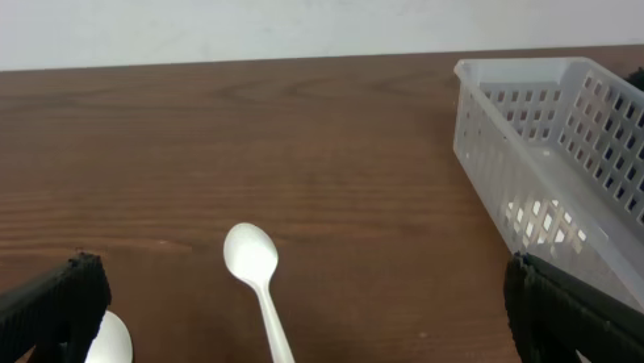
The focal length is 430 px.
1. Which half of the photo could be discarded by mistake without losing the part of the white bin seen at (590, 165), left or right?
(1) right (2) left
2
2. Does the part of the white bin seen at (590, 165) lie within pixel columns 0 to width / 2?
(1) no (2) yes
1
